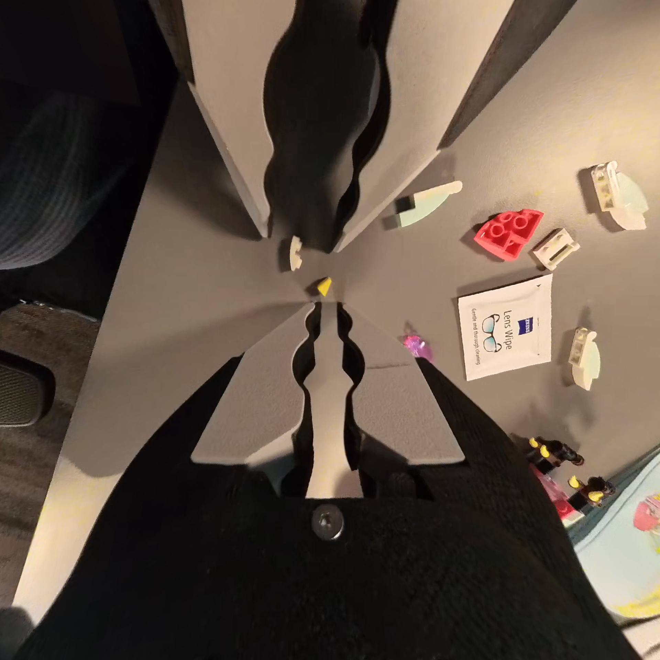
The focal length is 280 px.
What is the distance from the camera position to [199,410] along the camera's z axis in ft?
0.25

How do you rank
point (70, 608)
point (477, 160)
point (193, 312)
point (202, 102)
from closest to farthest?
point (70, 608), point (202, 102), point (477, 160), point (193, 312)

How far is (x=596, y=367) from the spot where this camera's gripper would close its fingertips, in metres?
0.16

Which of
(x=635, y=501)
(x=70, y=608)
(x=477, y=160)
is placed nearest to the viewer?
(x=70, y=608)

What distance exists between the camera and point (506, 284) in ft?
0.50

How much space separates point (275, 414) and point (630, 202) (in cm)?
18.7

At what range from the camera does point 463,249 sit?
146 millimetres

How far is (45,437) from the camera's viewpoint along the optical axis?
3.262 feet

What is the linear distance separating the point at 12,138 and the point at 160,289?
0.322ft

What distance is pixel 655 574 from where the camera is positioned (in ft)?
0.70

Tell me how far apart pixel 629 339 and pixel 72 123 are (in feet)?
1.13

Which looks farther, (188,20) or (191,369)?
(191,369)

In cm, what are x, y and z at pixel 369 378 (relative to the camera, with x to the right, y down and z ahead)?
(1.2, 1.5, 8.7)

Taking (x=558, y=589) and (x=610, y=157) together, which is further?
(x=610, y=157)

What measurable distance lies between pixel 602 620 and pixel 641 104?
0.637 ft

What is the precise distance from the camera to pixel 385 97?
80 mm

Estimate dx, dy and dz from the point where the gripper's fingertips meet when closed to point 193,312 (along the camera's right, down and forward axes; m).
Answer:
(-0.076, 0.004, 0.003)

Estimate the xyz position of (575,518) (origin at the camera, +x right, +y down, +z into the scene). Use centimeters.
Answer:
(15.0, 11.5, 16.9)

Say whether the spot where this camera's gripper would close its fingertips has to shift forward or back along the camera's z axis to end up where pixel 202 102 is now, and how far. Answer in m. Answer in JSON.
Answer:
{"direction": "back", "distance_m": 0.075}

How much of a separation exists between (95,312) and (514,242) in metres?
0.34

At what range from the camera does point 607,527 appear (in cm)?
19.8

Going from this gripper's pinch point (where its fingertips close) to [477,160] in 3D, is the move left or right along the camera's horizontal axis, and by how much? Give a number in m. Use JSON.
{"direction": "right", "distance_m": 0.071}

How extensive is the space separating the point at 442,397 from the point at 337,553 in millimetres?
50

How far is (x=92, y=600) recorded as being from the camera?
4.4cm

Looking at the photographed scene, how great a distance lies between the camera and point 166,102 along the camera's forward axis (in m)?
0.19

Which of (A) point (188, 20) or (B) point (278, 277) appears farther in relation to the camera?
(B) point (278, 277)

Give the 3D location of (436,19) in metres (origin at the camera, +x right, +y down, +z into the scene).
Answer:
(0.024, -0.070, 0.062)
